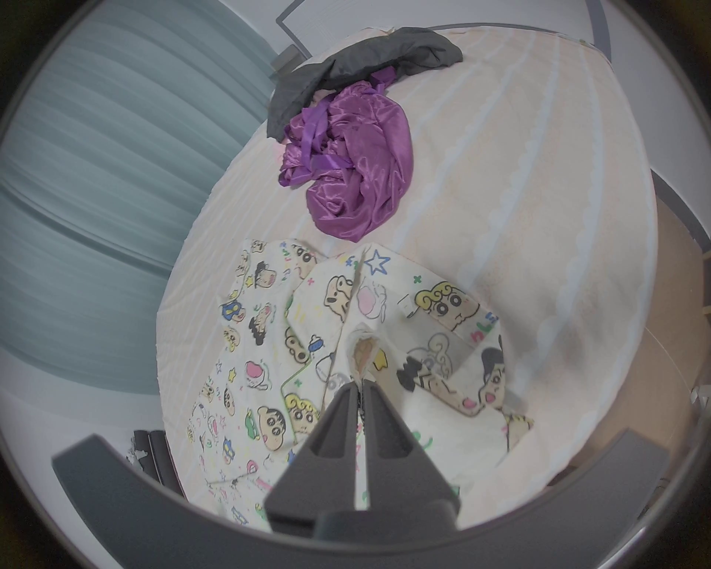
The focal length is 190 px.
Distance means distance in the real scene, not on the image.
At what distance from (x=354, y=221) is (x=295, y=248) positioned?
0.079 meters

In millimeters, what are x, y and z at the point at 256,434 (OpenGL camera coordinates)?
(-136, -206, -203)

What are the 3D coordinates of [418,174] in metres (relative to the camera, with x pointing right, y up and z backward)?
(0.071, 0.124, -0.193)

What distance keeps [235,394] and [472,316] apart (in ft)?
1.088

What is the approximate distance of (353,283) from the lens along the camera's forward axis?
0.596 ft

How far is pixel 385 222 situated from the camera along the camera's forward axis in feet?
0.648

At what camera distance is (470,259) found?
143mm

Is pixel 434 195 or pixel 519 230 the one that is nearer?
pixel 519 230

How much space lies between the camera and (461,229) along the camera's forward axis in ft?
0.501

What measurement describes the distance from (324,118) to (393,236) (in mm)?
233

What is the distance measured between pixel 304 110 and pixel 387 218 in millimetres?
250

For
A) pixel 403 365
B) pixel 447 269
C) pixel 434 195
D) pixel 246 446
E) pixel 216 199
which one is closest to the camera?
pixel 403 365

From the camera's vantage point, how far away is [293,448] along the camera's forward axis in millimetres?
163

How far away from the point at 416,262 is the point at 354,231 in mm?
76

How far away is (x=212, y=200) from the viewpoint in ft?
2.384

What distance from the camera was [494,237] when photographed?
0.136 meters

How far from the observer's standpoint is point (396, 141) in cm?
20.2

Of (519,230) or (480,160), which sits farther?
(480,160)

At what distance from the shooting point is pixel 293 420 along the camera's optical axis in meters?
0.165

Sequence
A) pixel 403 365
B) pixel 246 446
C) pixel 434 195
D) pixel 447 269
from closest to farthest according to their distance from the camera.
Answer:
pixel 403 365
pixel 447 269
pixel 434 195
pixel 246 446

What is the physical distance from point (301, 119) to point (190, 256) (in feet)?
2.378

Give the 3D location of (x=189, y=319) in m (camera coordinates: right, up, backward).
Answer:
(-0.484, -0.103, -0.446)

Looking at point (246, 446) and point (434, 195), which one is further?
point (246, 446)
